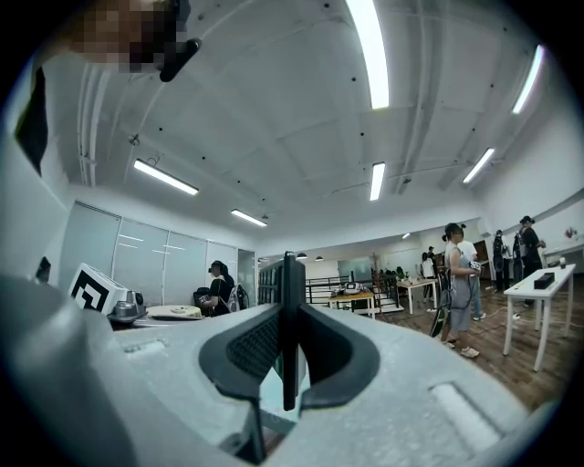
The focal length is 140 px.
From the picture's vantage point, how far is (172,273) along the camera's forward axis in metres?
2.511

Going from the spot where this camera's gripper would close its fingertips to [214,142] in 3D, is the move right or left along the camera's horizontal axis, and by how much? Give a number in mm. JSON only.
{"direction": "left", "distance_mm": 1484}

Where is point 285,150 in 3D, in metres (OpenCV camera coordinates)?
(-0.169, -1.715, 2.552)

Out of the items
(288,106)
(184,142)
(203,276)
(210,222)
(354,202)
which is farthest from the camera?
(354,202)

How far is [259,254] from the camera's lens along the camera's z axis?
5223mm

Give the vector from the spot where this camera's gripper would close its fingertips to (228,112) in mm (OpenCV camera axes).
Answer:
(-1022, -2001, 1538)

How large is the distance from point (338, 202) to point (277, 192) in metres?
2.050

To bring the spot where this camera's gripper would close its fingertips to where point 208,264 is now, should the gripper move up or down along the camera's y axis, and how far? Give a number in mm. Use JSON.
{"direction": "down", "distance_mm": 728}

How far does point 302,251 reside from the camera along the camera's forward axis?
4635 mm

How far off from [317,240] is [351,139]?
9.929ft

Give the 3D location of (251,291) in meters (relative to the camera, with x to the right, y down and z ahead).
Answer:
(-1.512, 2.024, 4.658)

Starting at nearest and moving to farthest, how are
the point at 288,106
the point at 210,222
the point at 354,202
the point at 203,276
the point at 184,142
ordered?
1. the point at 288,106
2. the point at 184,142
3. the point at 203,276
4. the point at 210,222
5. the point at 354,202

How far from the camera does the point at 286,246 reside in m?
4.858

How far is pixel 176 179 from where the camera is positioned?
5.833 feet

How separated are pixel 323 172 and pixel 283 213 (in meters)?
2.367

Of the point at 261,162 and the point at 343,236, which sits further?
the point at 343,236

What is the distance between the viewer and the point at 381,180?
82.99 inches

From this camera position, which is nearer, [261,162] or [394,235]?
[261,162]

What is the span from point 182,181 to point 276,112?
1919 millimetres

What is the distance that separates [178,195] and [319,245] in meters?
4.287

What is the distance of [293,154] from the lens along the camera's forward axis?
265.3cm

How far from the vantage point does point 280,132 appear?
2.141 metres

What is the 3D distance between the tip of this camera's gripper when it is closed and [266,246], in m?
5.193

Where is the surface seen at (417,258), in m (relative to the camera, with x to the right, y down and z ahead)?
(6.040, 1.140, 5.361)

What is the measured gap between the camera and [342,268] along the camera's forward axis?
7168 mm

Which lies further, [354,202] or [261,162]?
[354,202]

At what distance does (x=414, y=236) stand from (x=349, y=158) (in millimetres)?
6006
